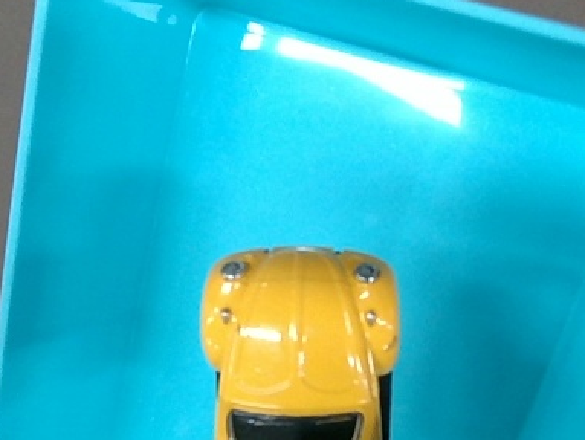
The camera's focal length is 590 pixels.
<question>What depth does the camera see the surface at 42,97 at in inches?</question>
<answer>roughly 9.2 inches</answer>
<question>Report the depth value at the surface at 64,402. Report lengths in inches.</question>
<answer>roughly 11.8 inches</answer>
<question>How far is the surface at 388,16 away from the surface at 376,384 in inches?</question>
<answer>roughly 5.7 inches</answer>
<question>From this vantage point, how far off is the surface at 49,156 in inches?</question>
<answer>roughly 9.7 inches</answer>
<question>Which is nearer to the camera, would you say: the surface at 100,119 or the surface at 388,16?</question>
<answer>the surface at 388,16</answer>
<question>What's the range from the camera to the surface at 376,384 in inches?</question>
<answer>roughly 5.3 inches</answer>
